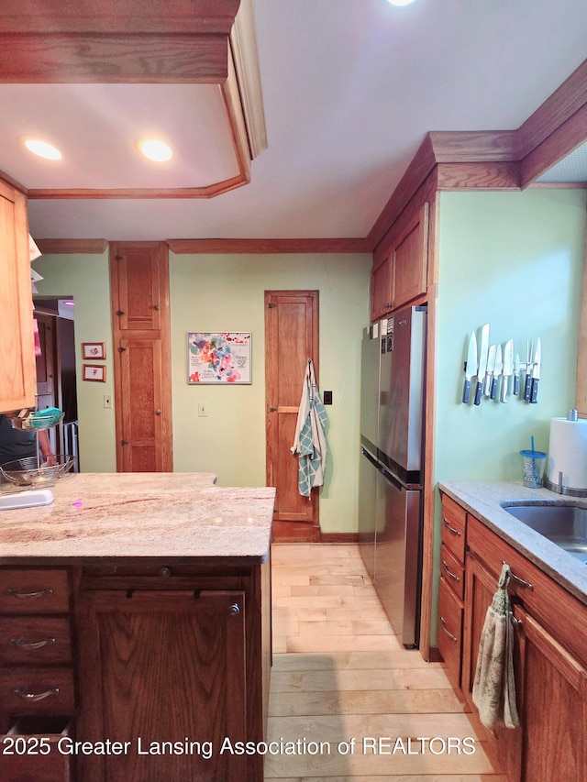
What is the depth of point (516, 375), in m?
1.572
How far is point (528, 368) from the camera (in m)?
1.560
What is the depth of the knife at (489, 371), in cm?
157.1
